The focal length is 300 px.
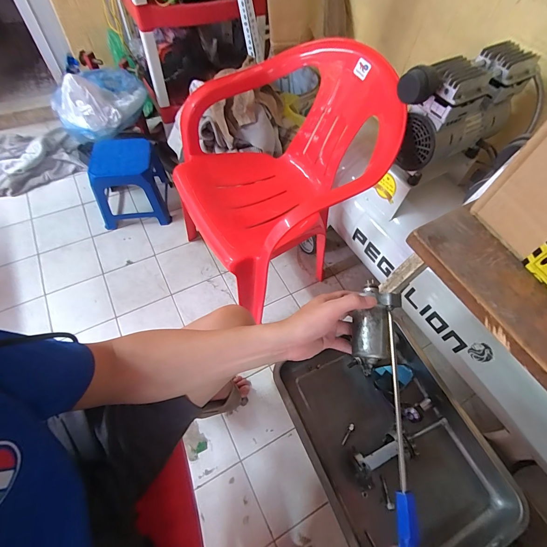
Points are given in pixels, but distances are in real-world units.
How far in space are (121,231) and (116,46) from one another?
2.535 ft

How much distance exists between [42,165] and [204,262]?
0.806 meters

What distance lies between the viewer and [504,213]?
0.305 metres

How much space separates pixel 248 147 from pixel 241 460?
97.7cm

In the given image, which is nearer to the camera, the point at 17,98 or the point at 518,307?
the point at 518,307

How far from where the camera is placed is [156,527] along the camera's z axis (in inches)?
18.71

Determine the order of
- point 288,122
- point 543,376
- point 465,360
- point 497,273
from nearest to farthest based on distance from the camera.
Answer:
point 543,376
point 497,273
point 465,360
point 288,122

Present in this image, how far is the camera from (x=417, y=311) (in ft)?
2.696

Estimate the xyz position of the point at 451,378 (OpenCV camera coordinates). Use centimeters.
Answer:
(60.4, 35.7, 102.9)

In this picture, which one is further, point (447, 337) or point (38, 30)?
point (38, 30)

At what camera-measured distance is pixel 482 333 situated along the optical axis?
2.281 feet

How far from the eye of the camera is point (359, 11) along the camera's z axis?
104.1 centimetres

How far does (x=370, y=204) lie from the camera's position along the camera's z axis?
86.6 cm

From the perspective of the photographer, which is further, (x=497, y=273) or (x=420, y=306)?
(x=420, y=306)

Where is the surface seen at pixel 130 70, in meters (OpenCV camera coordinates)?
(-0.539, -0.766, 1.142)

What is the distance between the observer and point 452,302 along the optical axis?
741mm

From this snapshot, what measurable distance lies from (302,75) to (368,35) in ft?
1.249

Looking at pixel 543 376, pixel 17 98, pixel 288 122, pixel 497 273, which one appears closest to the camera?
pixel 543 376

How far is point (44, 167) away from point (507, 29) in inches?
62.81

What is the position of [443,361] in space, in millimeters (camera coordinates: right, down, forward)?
(592, 305, 1052)

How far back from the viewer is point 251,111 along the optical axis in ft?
3.161

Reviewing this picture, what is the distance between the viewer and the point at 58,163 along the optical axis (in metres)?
1.276

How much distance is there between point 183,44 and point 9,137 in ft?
2.797
